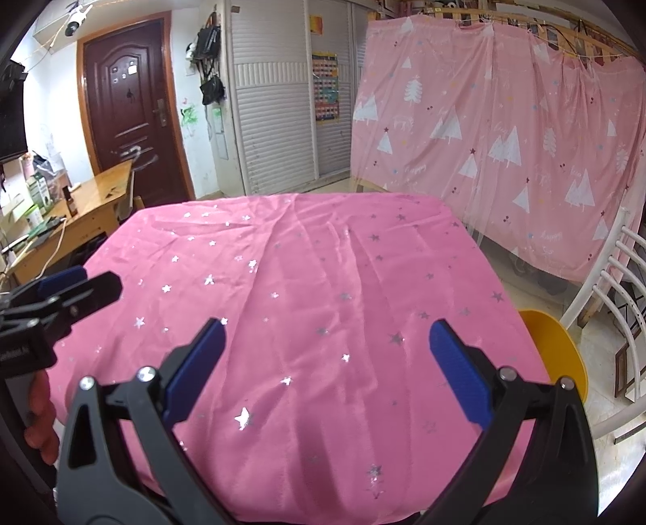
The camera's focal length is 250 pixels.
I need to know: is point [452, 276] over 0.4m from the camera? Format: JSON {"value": false}
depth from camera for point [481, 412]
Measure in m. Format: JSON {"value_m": 0.058}
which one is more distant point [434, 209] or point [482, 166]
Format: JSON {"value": "point [482, 166]"}
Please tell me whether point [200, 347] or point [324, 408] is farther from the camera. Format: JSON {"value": "point [324, 408]"}
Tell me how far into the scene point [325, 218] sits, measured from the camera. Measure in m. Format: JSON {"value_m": 0.327}
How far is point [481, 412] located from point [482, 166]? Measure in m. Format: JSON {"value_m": 1.453}
